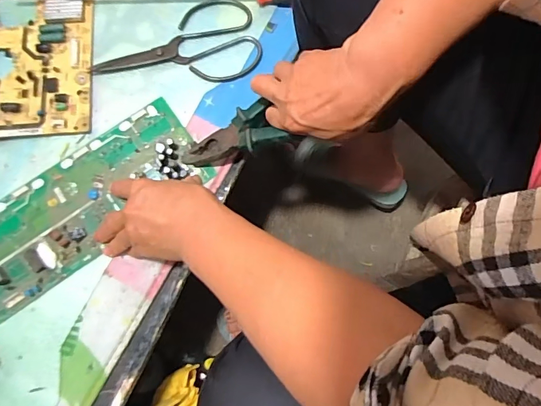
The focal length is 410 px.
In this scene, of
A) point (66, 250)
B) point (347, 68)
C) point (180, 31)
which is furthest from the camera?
point (180, 31)

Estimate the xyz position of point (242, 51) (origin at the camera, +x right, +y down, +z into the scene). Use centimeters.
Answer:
(-3.4, -18.3, 49.7)

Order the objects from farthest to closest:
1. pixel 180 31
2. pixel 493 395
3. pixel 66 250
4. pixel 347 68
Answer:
pixel 180 31 > pixel 66 250 > pixel 347 68 > pixel 493 395

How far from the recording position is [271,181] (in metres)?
0.776

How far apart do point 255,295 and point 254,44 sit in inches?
13.26

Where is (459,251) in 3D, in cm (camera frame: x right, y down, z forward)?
(10.5, 2.7, 23.0)

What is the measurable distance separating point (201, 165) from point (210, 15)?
19.1 cm

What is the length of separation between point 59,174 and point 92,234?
3.03 inches

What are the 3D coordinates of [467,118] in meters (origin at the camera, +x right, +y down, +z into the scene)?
(0.183, -0.078, 0.383)

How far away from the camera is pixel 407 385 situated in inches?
7.45

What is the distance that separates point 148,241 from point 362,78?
23.3 centimetres

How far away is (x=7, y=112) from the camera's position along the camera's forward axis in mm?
460

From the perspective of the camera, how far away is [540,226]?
190 mm

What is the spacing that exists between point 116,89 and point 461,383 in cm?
45.8

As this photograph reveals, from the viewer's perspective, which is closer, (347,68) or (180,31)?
(347,68)

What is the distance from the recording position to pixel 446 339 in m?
0.200

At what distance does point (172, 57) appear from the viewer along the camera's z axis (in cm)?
48.6

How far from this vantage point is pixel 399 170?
26.08 inches

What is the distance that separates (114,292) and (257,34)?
0.343 meters

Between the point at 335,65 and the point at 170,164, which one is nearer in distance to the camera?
the point at 335,65

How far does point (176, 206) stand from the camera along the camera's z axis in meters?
0.362

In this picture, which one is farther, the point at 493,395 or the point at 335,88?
the point at 335,88

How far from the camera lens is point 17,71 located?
475 mm
